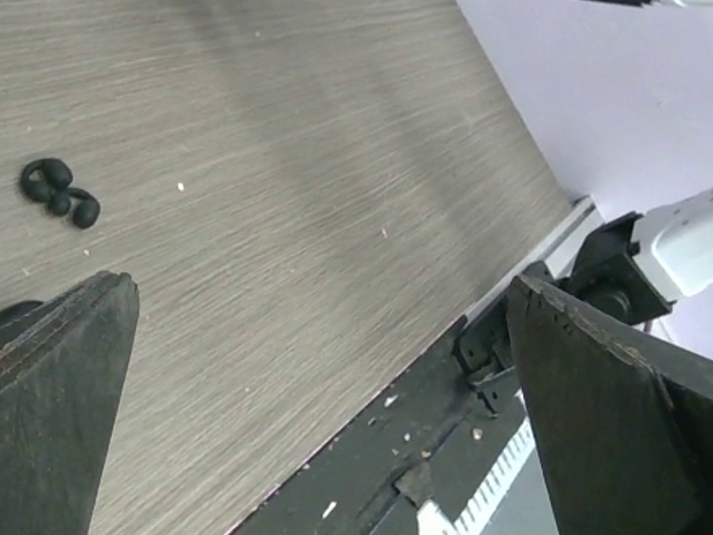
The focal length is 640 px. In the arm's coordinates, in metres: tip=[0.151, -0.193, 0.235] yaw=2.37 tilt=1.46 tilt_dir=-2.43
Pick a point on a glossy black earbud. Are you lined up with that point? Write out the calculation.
Glossy black earbud: pixel (46, 175)
Going straight down, the gripper lands at: (21, 441)
Gap right in the image ~ -0.024 m (measured parallel to the ground, though from here the point appears right of the landing spot)
Gap up in the image ~ 0.133 m
Image right, in the arm's axes = (cos(yaw), sin(yaw)) = (cos(2.37), sin(2.37)) = (-0.717, 0.697)
Image up, in the arm's axes = (-sin(yaw), cos(yaw)) = (-0.697, -0.717)
Move = gap right * image right + gap up * image up = -0.024 * (-0.717, 0.697) + 0.133 * (-0.697, -0.717) = (-0.075, -0.112) m
Goal = tip + move = (0.151, -0.193) + (-0.075, -0.112) = (0.076, -0.305) m
Distance to move = sqrt((-0.075)**2 + (-0.112)**2) = 0.135 m
Lined up (within 0.02 m)? 0.135 >= 0.02, so no
